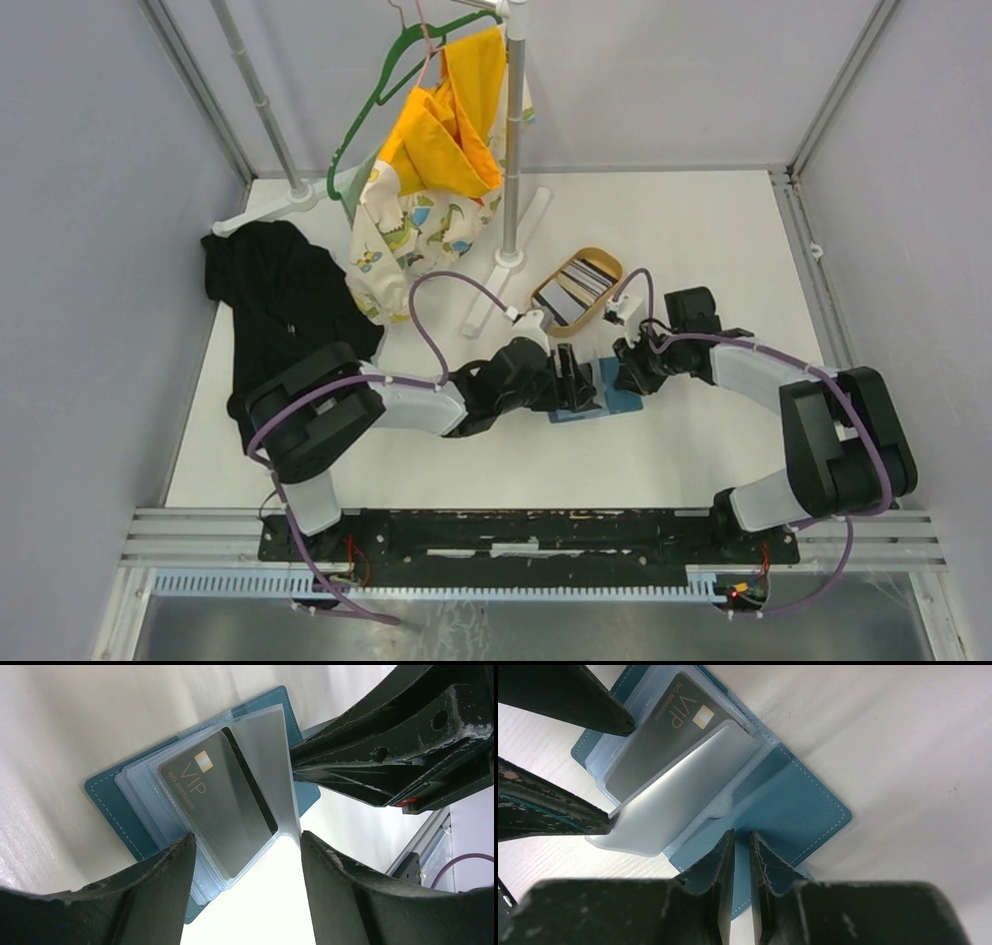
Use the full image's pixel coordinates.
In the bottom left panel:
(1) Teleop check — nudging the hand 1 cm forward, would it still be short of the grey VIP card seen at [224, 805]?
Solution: Yep.
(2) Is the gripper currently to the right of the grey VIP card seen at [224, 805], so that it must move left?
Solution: Yep.
